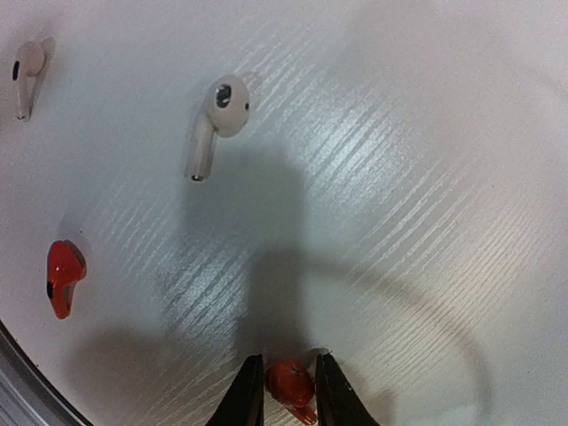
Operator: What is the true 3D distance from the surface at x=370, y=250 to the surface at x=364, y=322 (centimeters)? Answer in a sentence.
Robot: Between the surface at x=370, y=250 and the surface at x=364, y=322, the distance is 2.4 cm.
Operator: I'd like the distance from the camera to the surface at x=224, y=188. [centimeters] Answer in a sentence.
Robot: The camera sees the surface at x=224, y=188 at a depth of 9.0 cm.
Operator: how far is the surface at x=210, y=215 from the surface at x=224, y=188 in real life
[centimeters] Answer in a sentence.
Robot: Measured in 3D, the distance from the surface at x=224, y=188 to the surface at x=210, y=215 is 0.9 cm.
